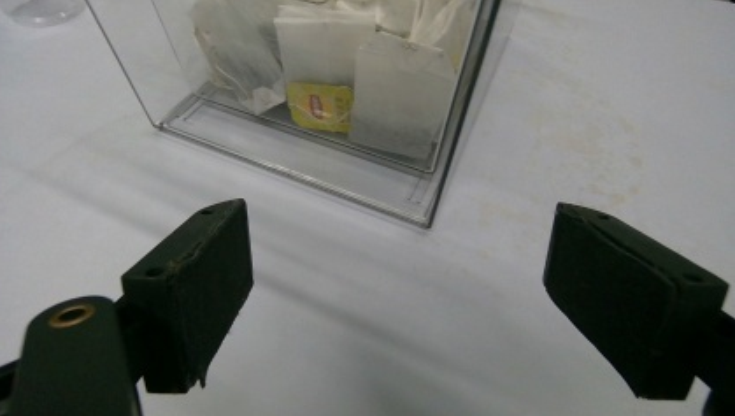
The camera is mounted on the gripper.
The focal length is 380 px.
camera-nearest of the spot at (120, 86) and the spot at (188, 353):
The spot at (188, 353).
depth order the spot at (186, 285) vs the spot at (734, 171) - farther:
The spot at (734, 171).
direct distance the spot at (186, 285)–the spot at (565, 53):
11.1 in.
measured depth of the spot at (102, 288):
5.9 in.
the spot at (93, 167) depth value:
7.3 in.
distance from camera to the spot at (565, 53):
10.2 in.
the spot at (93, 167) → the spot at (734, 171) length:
12.9 in.
